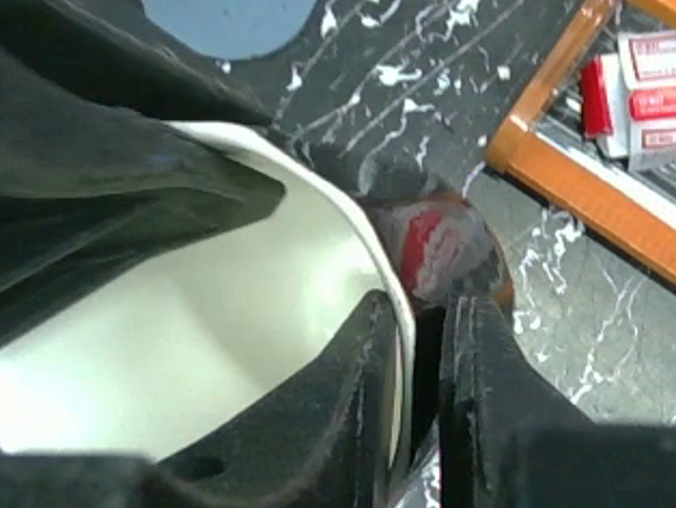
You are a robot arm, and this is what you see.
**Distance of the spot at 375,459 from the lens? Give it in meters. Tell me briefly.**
In camera coordinates, the spot at 375,459 has a depth of 0.10 meters.

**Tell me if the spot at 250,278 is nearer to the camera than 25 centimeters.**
Yes

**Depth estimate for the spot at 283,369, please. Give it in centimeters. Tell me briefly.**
In camera coordinates, the spot at 283,369 has a depth of 18 centimeters.

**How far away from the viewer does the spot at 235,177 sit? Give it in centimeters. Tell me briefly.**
In this image, the depth of the spot at 235,177 is roughly 15 centimeters.

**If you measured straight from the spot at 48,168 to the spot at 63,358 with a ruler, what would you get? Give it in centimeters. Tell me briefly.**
Going straight from the spot at 48,168 to the spot at 63,358 covers 8 centimeters.

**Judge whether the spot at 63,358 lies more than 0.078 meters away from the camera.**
Yes

